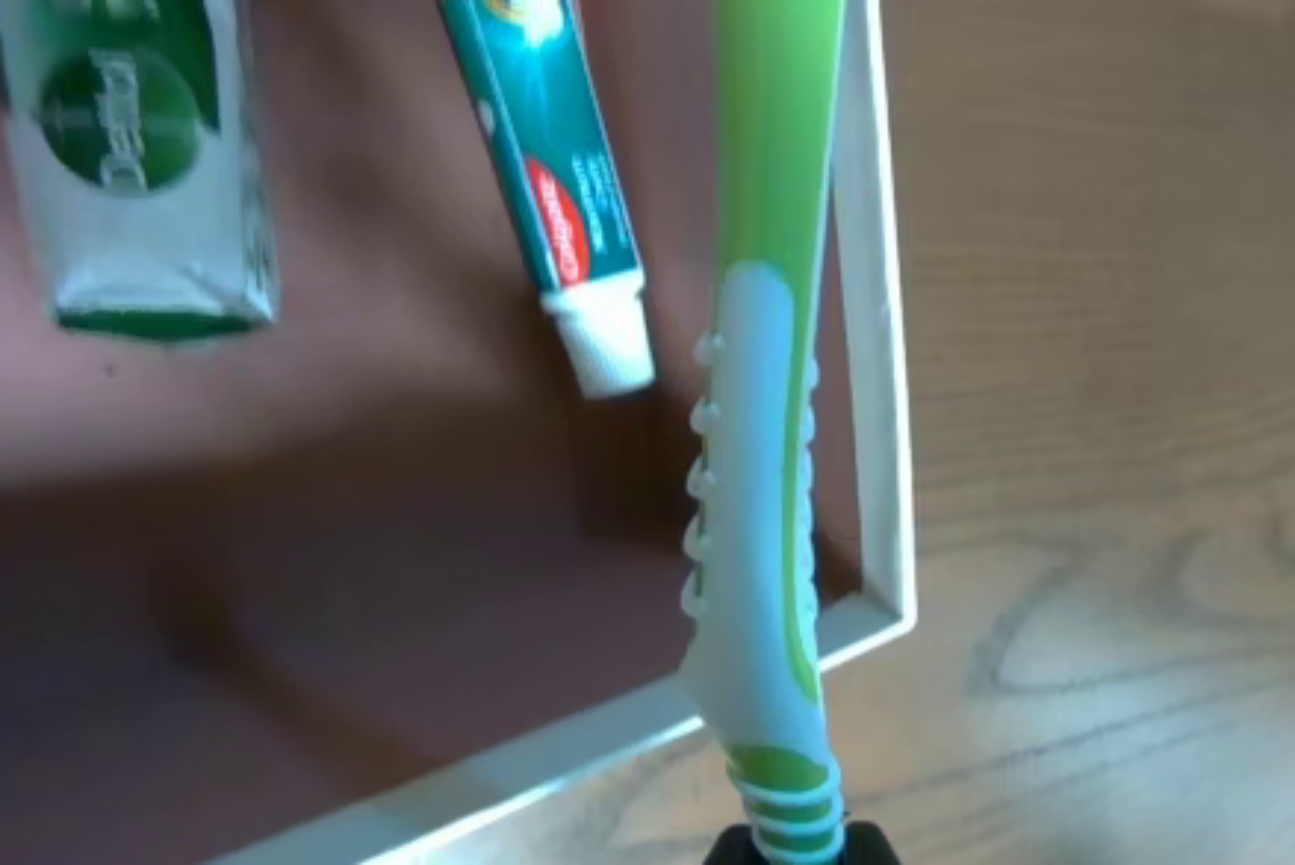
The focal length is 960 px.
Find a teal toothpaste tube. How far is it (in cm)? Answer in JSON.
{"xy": [553, 193], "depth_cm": 17.7}
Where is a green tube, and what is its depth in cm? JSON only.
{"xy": [140, 163], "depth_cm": 11.4}
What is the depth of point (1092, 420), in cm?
31.8
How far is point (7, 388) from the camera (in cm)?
15.7
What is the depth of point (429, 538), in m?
0.201
